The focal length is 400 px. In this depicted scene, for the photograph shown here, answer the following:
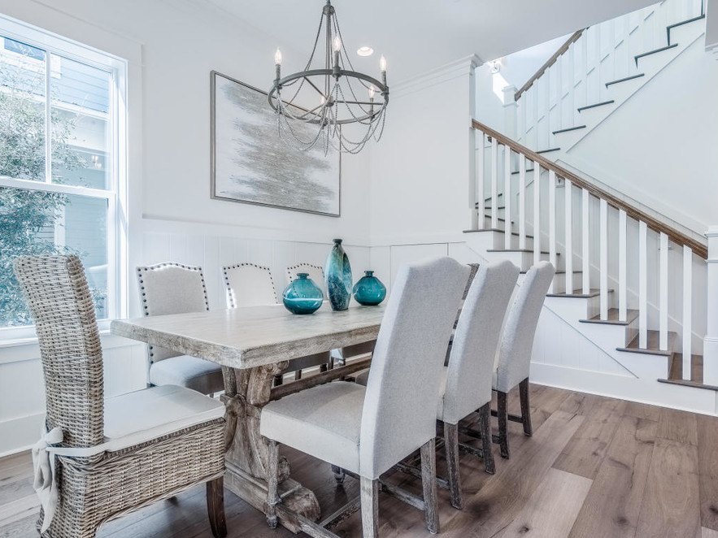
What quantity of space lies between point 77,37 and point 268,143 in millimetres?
1382

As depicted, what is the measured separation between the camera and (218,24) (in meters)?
2.96

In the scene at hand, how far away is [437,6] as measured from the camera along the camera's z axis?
296 centimetres

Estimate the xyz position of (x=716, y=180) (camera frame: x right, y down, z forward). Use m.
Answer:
(3.09, -0.77, 3.60)

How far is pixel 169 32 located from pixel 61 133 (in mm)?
1014

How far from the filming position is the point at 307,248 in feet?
12.0

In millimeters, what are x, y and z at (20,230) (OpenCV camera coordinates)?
(-1806, -206, 2077)

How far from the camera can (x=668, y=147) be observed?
3.85m

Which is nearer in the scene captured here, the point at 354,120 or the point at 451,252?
the point at 354,120

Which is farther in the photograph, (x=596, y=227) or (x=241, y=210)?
(x=596, y=227)

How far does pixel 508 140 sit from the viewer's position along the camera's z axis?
142 inches

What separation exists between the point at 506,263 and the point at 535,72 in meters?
4.83

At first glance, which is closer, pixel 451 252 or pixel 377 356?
pixel 377 356

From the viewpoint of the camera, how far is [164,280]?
7.05 ft

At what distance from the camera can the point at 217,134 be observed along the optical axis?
9.58ft

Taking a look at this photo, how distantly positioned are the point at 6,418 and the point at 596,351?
375 centimetres

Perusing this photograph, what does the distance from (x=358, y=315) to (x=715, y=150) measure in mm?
3769

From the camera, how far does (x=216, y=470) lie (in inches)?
52.3

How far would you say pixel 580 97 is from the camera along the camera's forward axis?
178 inches

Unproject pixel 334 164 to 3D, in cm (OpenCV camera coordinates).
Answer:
(-25, -103, 397)

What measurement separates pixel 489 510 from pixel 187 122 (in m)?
2.85

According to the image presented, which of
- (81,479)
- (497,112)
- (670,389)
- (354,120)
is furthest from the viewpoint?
(497,112)

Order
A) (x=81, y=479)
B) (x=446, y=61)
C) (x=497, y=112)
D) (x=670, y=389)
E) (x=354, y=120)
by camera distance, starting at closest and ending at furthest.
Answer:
(x=81, y=479) < (x=354, y=120) < (x=670, y=389) < (x=446, y=61) < (x=497, y=112)
